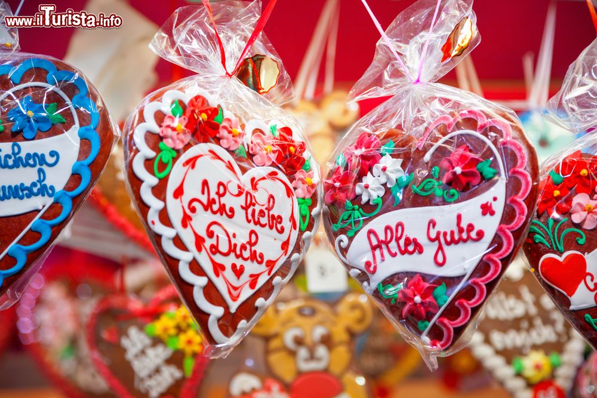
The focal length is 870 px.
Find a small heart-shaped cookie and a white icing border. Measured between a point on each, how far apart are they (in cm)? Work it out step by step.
Small heart-shaped cookie: at (222, 201), depth ≈ 58.0 cm
White icing border: at (171, 233), depth ≈ 56.3 cm
Offset in the image plane ≈ 3.8 cm
Depth offset = 58.0 - 56.3 = 1.7 cm
Total distance = √(offset in the image plane² + depth offset²) = √(3.8² + 1.7²) = 4.2 cm
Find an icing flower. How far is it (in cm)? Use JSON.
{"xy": [461, 169], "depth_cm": 58.9}
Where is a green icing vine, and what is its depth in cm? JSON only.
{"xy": [553, 234], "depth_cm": 61.6}
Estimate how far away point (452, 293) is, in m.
0.592
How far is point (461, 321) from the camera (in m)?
0.592
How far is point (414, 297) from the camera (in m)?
0.595
